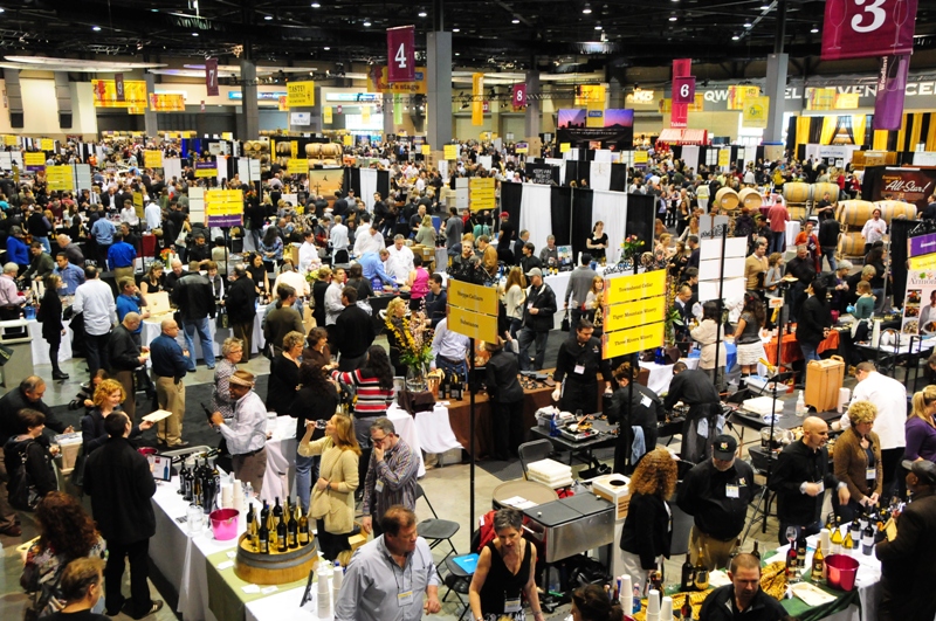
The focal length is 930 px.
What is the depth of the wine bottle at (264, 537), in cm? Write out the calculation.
Edges: (263, 517), (263, 553)
Real span ≈ 27.5 cm
Apparent span = 553 - 517 = 36 px
Depth = focal length × real span / apparent span = 930 × 27.5 / 36 = 710.4 cm
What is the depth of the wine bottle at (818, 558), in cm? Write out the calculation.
Edges: (817, 541), (817, 581)
Real span ≈ 29.9 cm
Apparent span = 581 - 541 = 40 px
Depth = focal length × real span / apparent span = 930 × 29.9 / 40 = 695.2 cm
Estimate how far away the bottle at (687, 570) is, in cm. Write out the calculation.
Edges: (687, 554), (687, 591)
Real span ≈ 27.1 cm
Apparent span = 591 - 554 = 37 px
Depth = focal length × real span / apparent span = 930 × 27.1 / 37 = 681.2 cm
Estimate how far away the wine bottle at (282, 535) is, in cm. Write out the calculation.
Edges: (280, 515), (283, 551)
Real span ≈ 28.3 cm
Apparent span = √((283 - 280)² + (551 - 515)²) = 36 px
Depth = focal length × real span / apparent span = 930 × 28.3 / 36 = 731.1 cm
